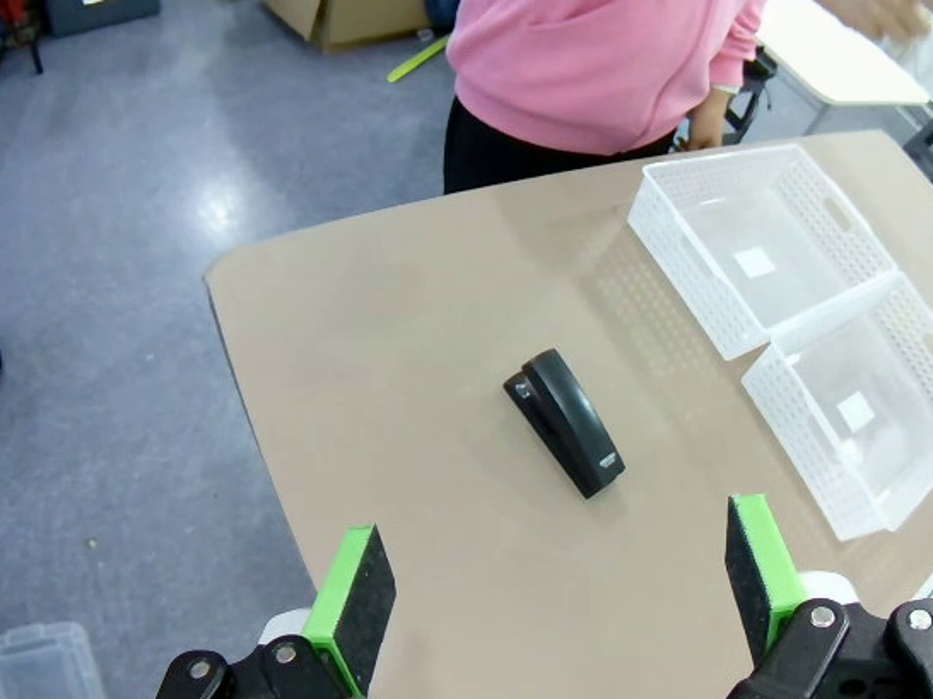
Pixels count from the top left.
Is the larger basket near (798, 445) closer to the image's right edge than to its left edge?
yes

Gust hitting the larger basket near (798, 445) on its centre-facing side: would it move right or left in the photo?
right

